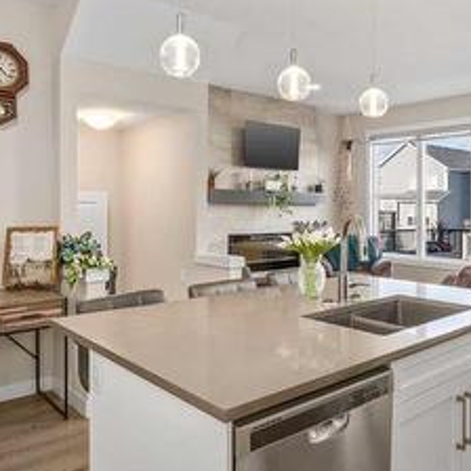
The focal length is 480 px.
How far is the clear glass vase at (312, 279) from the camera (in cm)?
240.6
